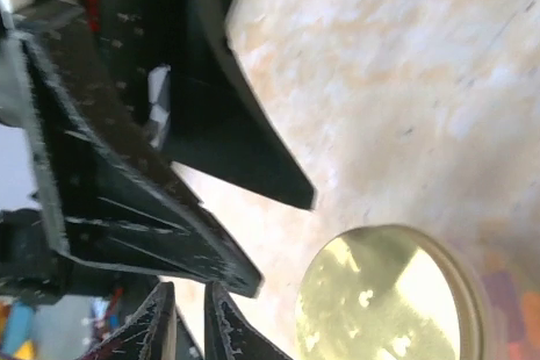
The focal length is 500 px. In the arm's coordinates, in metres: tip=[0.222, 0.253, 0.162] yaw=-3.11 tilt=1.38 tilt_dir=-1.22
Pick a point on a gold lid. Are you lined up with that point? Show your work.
Gold lid: at (386, 304)
Going straight down, the gripper lands at: (377, 313)
Error right in the picture ~ 0.004 m
Error up in the picture ~ 0.003 m
Picture right, in the arm's axes = (cos(yaw), sin(yaw)) = (cos(-3.11), sin(-3.11)) = (-1.000, -0.032)
Picture up, in the arm's axes = (-sin(yaw), cos(yaw)) = (0.032, -1.000)
Move = error right * picture right + error up * picture up = 0.004 * (-1.000, -0.032) + 0.003 * (0.032, -1.000) = (-0.004, -0.003) m
Target = tip + move = (0.222, 0.253) + (-0.004, -0.003) = (0.218, 0.250) m
Length of the move = sqrt((-0.004)**2 + (-0.003)**2) = 0.005 m
Lined up (within 0.02 m)? 0.005 < 0.02, so yes
